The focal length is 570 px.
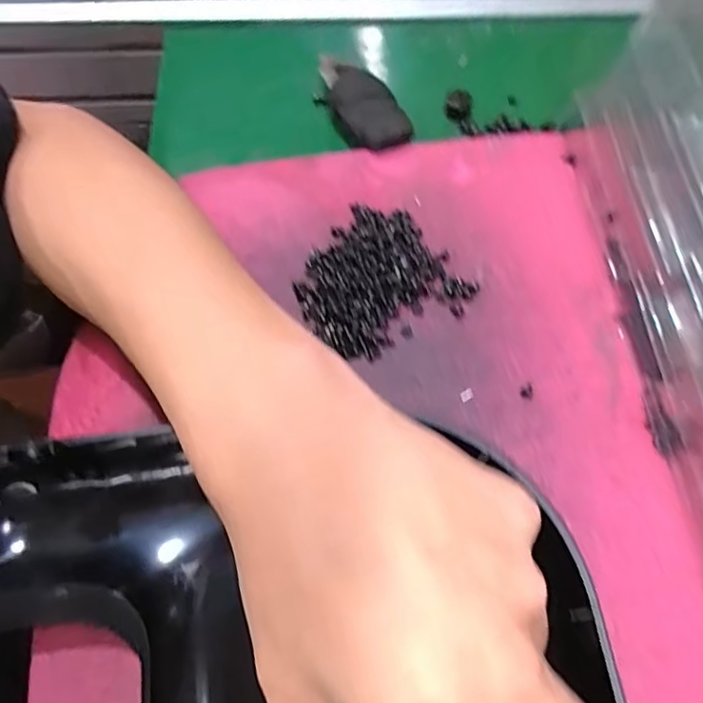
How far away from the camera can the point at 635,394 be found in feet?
0.811

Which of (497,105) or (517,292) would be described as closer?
(517,292)

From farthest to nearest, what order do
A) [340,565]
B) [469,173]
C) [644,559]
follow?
1. [469,173]
2. [644,559]
3. [340,565]

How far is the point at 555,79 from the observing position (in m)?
0.325

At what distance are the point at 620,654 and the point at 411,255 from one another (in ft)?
0.577

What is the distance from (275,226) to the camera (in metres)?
0.272

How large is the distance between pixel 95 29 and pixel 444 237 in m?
0.258

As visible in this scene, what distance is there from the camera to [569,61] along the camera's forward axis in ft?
1.077

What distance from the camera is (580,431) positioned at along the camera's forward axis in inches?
9.42

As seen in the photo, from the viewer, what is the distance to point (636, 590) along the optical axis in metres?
0.217

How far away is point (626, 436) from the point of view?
0.240 metres

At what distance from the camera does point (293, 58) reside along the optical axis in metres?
0.320

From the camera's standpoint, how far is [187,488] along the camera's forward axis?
0.700 feet

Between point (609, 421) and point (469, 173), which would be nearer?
point (609, 421)

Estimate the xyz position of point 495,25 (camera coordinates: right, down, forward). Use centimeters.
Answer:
(8.4, -19.1, 33.5)

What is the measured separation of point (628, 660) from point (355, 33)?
332 mm

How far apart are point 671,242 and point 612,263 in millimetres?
41

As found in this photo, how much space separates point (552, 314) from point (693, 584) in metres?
0.117

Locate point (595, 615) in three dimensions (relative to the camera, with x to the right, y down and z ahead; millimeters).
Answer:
(73, 79, 173)

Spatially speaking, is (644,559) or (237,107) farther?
(237,107)

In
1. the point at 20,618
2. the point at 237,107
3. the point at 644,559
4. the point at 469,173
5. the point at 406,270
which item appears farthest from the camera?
the point at 237,107

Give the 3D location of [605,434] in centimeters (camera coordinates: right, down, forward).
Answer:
(10.5, 3.4, 24.0)

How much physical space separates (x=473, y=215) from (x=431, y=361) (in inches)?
3.10
